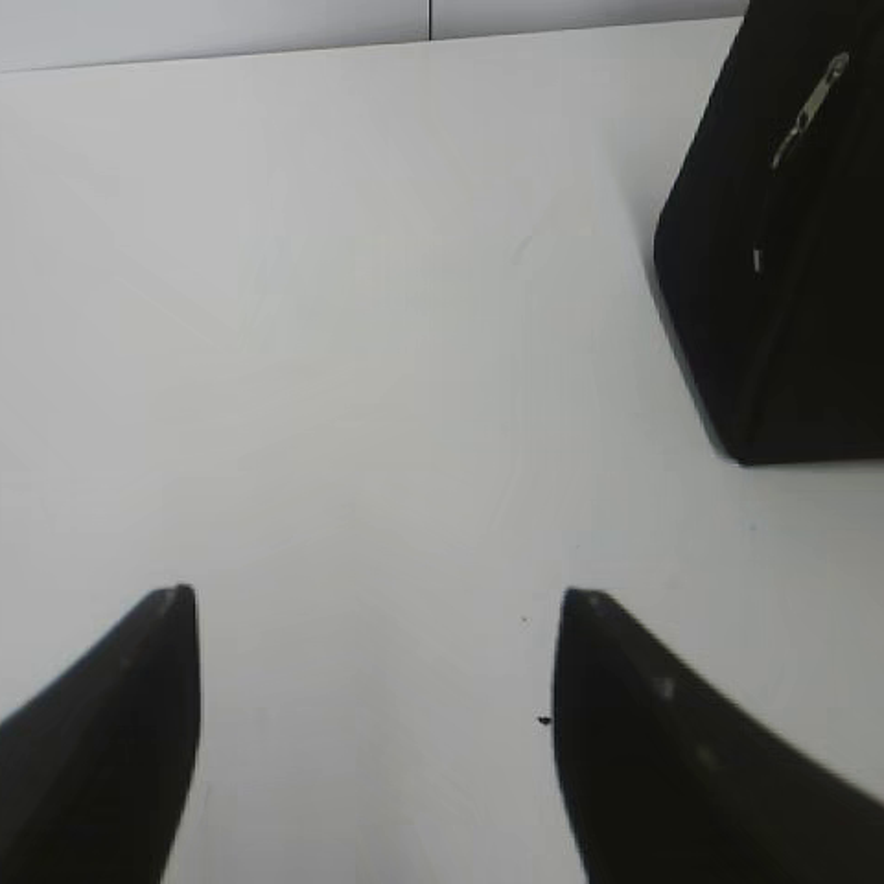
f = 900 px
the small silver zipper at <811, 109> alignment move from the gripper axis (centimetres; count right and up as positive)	15, 6
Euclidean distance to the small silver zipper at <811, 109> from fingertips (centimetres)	27
